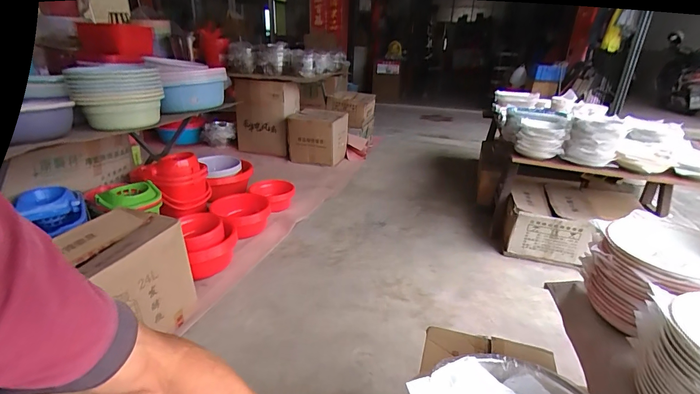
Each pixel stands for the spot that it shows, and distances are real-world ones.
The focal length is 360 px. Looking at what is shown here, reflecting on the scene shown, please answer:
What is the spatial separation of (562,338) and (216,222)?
1492 mm

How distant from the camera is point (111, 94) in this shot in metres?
1.264

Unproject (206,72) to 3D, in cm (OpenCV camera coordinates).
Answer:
(-58.0, -50.4, 144.9)

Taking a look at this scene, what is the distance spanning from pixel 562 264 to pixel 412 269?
0.759m

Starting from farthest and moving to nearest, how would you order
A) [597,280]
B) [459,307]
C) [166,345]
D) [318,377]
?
[459,307]
[318,377]
[597,280]
[166,345]

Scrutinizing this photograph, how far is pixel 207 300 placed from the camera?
1.503 meters

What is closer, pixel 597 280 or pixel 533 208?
pixel 597 280

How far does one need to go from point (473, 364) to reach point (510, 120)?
5.659ft

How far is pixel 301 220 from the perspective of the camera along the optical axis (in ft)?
6.992

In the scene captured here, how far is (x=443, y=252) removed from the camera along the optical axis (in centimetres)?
194.6

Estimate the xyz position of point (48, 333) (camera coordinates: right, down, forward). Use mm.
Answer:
(-203, 92, 241)

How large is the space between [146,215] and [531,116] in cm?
195.3

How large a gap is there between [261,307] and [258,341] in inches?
8.10

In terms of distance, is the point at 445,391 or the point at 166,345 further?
the point at 445,391

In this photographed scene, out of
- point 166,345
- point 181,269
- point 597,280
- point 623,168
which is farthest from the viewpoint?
point 623,168

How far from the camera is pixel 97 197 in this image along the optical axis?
5.124 ft

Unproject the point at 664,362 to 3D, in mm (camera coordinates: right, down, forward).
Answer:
(454, 239, 517)

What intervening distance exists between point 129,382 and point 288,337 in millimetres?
1137

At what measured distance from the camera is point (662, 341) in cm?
52.9

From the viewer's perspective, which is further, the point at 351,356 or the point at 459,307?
the point at 459,307

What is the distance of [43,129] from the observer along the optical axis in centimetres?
121.0

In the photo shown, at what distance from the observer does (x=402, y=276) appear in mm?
1696

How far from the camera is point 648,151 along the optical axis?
1.765 m
